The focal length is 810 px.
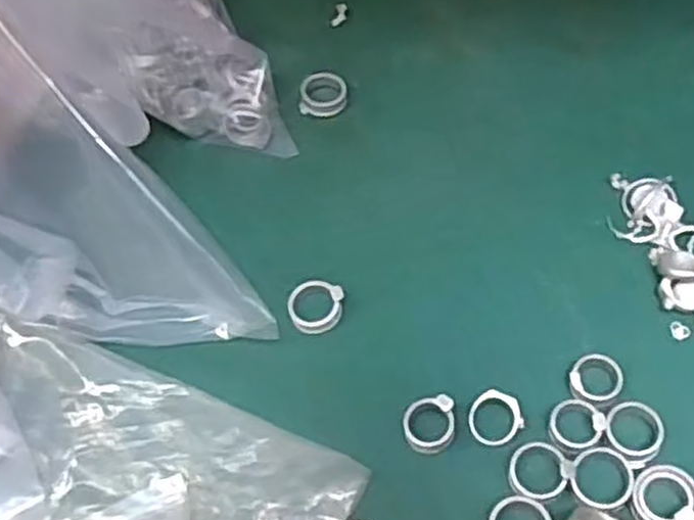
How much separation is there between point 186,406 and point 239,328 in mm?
42

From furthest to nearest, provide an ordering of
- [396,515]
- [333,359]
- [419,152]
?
1. [419,152]
2. [333,359]
3. [396,515]

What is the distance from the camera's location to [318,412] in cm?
36.6

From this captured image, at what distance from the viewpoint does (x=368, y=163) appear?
43.5cm

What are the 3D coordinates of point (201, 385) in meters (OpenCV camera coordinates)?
(-0.066, 0.057, 0.377)

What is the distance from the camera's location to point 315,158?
44.1 centimetres

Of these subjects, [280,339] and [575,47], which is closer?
[280,339]

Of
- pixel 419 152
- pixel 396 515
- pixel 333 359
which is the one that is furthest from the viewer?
pixel 419 152

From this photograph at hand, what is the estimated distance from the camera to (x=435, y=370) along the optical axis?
0.370 meters

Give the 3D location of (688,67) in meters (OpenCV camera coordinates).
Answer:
(0.193, -0.109, 0.448)

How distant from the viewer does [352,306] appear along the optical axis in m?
0.391

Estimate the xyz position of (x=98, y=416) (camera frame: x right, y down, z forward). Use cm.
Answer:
(-11.2, 7.1, 37.7)

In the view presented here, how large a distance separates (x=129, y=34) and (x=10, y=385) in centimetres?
20.1

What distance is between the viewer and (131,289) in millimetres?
395

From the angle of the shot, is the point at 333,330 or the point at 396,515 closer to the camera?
the point at 396,515

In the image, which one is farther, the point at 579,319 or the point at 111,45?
the point at 111,45

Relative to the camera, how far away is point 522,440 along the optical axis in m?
0.348

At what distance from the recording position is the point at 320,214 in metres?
0.420

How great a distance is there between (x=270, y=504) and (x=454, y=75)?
0.834 ft

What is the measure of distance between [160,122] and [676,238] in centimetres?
27.6

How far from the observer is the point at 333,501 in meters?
0.338

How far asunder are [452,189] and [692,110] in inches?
5.57

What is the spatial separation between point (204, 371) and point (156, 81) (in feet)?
0.551
